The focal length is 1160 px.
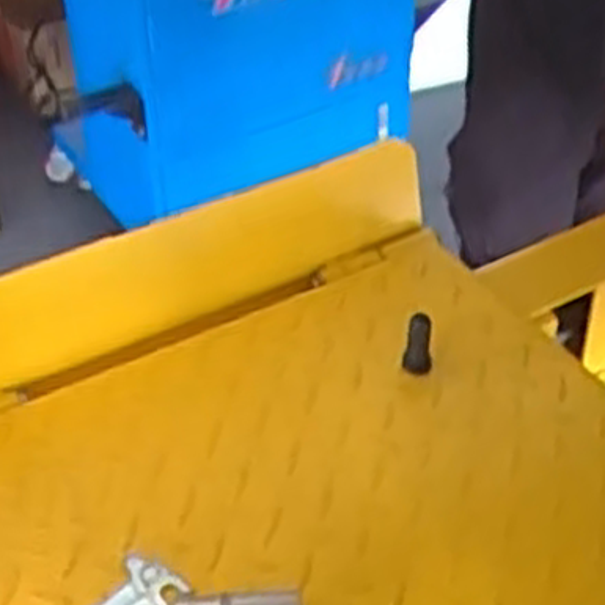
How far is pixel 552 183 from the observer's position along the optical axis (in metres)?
1.719

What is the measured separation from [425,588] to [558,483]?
0.415 ft

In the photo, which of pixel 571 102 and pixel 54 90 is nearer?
pixel 571 102

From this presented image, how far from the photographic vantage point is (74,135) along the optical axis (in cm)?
239.5

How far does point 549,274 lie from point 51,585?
21.92 inches

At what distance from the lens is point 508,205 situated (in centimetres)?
175.7

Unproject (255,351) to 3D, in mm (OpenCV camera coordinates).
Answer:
(-37, 39, 920)

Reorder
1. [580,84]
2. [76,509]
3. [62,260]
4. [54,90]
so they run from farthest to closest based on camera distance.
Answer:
[54,90] → [580,84] → [62,260] → [76,509]

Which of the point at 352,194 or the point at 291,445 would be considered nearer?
the point at 291,445

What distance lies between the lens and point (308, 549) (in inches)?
29.76

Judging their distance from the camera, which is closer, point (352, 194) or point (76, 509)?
point (76, 509)

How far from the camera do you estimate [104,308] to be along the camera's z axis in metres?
0.901

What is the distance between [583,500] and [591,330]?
0.352m

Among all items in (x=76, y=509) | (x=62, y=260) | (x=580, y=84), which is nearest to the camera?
(x=76, y=509)

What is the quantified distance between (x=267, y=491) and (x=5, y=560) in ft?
0.587

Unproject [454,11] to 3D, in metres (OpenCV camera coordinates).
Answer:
(0.359, -0.687, 2.755)

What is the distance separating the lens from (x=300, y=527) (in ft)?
2.523

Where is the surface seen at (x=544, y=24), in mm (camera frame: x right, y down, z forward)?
(307, -354, 1491)

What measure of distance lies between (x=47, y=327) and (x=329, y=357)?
22.1 cm

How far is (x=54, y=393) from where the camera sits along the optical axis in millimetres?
850

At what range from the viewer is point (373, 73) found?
2498 mm

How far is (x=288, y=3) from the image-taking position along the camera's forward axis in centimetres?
222.3

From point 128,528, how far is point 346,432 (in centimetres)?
17.8
